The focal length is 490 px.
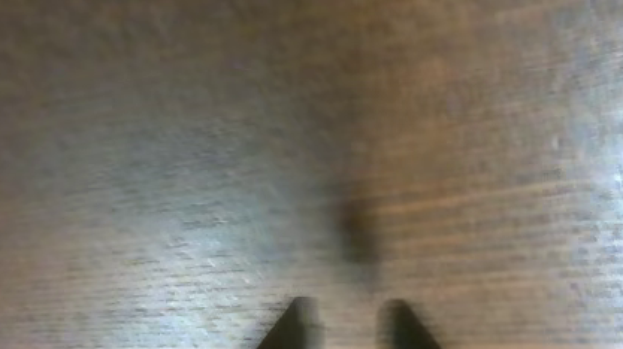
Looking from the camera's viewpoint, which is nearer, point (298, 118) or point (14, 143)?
point (298, 118)

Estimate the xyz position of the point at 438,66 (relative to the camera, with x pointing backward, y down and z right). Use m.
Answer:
(-0.077, -0.018, 0.021)

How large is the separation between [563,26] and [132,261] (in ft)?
0.345

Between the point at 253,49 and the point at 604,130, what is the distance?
2.37 inches

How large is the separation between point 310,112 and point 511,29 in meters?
0.037

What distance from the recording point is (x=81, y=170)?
0.359 feet

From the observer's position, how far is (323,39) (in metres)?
0.080

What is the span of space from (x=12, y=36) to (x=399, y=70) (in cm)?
7.4

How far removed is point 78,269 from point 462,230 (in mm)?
95

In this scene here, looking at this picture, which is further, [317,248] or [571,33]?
[317,248]

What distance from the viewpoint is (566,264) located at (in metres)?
0.091

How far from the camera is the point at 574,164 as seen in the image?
80 millimetres

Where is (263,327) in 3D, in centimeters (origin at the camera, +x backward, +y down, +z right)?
(-12.2, 3.7, -1.1)

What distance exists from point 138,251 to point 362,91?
6.9 centimetres

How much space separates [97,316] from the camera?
13.7 cm

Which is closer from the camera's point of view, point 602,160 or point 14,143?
point 602,160

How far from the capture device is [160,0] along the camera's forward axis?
3.29 inches

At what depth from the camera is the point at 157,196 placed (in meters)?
0.108

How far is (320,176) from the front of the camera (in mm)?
94

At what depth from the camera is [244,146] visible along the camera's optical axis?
95mm

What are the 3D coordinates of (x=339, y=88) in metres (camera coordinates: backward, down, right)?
(-0.084, -0.015, 0.005)
